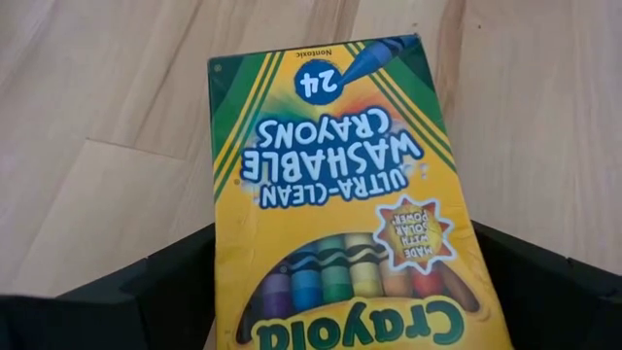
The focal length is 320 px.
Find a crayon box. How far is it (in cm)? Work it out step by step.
Position in the image: (353, 272)
Edges: (215, 199), (461, 191)
Apparent span = sqrt((461 - 215)^2 + (199 - 191)^2) = 246 px
Real span: about 6.9 cm
Depth = focal length * real span / apparent span = 320 * 6.9 / 246 = 9.0 cm
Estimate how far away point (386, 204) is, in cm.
8.8
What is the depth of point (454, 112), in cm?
12.5
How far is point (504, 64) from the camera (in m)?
0.131
